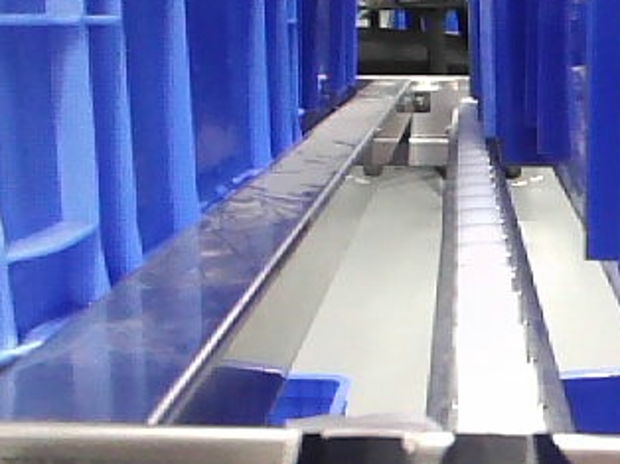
distant one of the surface at 318,34, the surface at 48,62: The surface at 318,34
3D distance between the surface at 318,34 and the surface at 257,283: 506mm
nearest pick (the surface at 129,459, the surface at 257,283): The surface at 129,459
the surface at 93,247 z distance from camera: 280mm
farther item, the surface at 553,133 vs the surface at 89,70: The surface at 553,133
distance the surface at 129,459 to the surface at 89,70: 130mm
line length the surface at 93,247 to the surface at 553,133: 351mm
